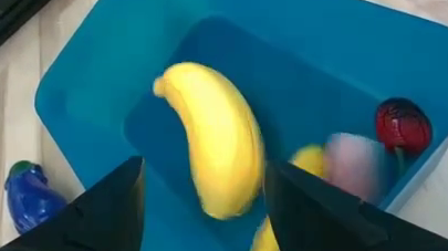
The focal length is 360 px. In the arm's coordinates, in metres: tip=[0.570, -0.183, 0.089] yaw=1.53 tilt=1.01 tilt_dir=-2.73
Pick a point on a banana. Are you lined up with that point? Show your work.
Banana: pixel (205, 98)
Spot straight below the gripper: (304, 221)
Error right in the picture ≈ -0.029 m
Error up in the picture ≈ 0.059 m
Picture right, in the arm's axes = (cos(yaw), sin(yaw)) = (cos(1.53), sin(1.53)) = (0.041, 0.999)
Picture up, in the arm's axes = (-sin(yaw), cos(yaw)) = (-0.999, 0.041)
Move = error right × picture right + error up × picture up = -0.029 × (0.041, 0.999) + 0.059 × (-0.999, 0.041) = (-0.060, -0.027) m
Goal = tip + move = (0.570, -0.183) + (-0.060, -0.027) = (0.510, -0.210) m
Length of the move = √((-0.060)² + (-0.027)²) = 0.066 m
Lined up (within 0.02 m)? 0.066 ≥ 0.02, so no
